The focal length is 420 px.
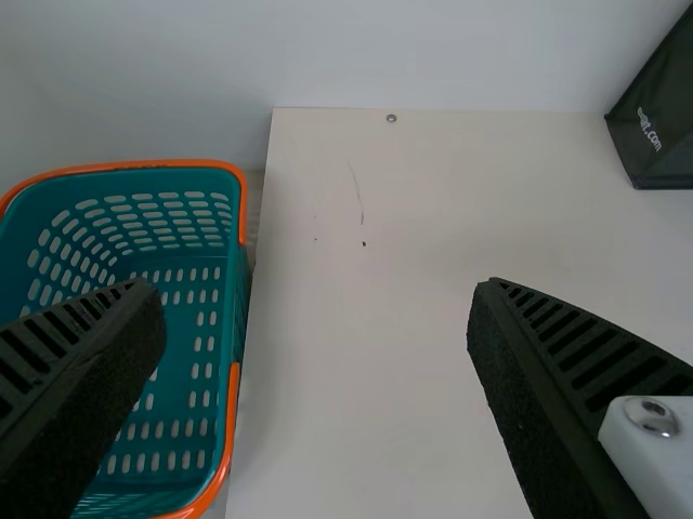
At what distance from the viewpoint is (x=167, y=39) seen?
50.8cm

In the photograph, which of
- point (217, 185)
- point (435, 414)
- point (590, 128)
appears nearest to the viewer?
point (435, 414)

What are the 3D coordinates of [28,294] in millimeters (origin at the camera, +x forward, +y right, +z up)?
(445, -339, -45)

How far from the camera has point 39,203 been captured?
460mm

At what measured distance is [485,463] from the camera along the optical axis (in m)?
0.40

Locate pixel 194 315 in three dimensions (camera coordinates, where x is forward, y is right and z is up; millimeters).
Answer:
(564, -203, -84)

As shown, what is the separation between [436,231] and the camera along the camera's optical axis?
51.1 centimetres

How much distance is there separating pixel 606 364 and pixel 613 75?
61.6 cm

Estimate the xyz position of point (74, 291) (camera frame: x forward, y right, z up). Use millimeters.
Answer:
(520, -338, -48)

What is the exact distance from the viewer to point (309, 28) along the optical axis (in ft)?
1.63

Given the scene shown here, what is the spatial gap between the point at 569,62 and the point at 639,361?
0.57 m

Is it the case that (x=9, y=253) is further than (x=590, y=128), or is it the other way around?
(x=590, y=128)

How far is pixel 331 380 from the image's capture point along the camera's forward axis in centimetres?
43.0

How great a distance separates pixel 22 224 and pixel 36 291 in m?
0.07

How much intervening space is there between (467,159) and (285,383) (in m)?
0.36

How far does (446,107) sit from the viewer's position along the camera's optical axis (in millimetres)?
600

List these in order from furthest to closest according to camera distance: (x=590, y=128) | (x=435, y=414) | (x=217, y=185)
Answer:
1. (x=590, y=128)
2. (x=217, y=185)
3. (x=435, y=414)

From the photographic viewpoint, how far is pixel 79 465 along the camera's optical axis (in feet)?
0.25

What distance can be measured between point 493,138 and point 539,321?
0.54 meters

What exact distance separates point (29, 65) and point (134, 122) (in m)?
0.14

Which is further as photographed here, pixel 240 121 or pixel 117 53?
pixel 240 121

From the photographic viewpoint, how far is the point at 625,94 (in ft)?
1.85

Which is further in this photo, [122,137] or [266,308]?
[122,137]
